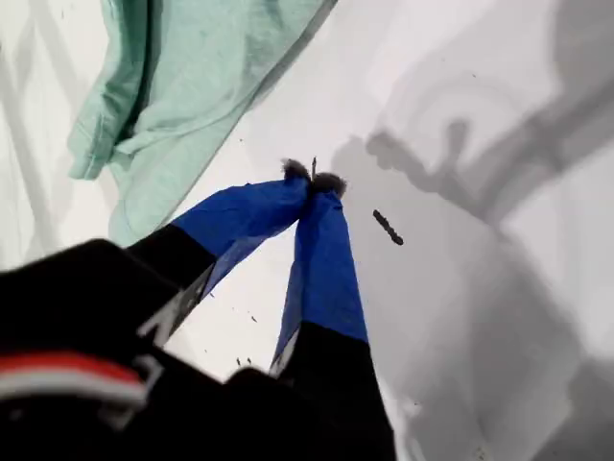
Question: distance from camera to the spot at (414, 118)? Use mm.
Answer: 154 mm.

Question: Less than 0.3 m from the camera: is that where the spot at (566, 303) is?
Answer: yep

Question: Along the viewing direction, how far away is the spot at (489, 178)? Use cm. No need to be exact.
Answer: 14 cm, roughly.

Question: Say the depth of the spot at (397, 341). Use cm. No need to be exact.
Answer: The spot at (397, 341) sits about 18 cm away.

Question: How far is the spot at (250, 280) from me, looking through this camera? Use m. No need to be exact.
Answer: About 0.23 m.

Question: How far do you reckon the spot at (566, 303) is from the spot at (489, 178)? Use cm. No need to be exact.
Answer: Somewhere around 4 cm.

